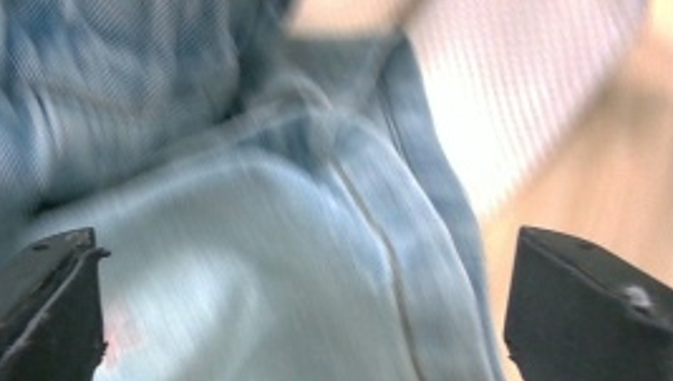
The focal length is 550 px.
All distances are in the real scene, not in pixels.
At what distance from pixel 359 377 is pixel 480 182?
0.316ft

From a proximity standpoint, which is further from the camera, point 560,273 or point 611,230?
point 611,230

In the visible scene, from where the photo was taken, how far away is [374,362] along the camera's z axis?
17.6cm

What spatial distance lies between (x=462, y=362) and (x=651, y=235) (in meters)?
0.10

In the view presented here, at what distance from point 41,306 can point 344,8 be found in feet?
0.77

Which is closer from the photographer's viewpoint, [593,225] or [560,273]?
[560,273]

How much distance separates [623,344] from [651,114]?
23.4 cm

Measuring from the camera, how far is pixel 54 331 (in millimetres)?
68

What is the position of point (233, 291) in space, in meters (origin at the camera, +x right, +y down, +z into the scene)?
(-0.031, 0.030, 0.157)

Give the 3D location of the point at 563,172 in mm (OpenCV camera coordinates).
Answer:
(94, -7, 246)

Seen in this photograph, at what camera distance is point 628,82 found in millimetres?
288

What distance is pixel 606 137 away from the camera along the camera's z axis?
26.3 centimetres

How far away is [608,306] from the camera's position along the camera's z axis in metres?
0.08

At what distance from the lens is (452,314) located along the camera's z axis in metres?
0.18

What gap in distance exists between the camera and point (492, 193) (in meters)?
0.23

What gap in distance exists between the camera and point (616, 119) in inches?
10.65

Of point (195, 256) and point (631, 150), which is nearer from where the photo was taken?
point (195, 256)
